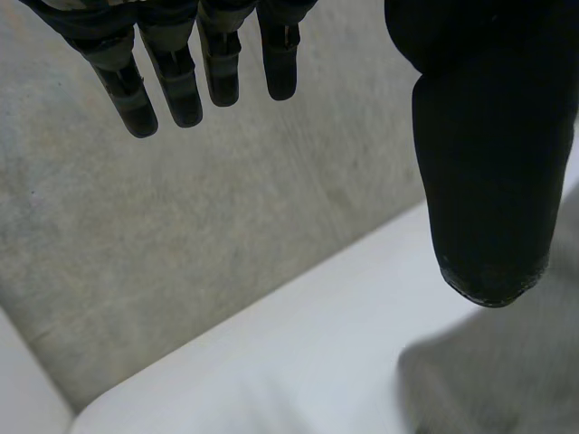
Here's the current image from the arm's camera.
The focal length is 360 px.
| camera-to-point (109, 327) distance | 23.7 inches |
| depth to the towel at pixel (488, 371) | 11.3 inches |
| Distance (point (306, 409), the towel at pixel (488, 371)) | 6.6 inches |
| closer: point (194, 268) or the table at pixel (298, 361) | the table at pixel (298, 361) |
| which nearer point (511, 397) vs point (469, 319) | point (511, 397) |
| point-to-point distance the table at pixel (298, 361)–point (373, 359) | 3.9 inches |
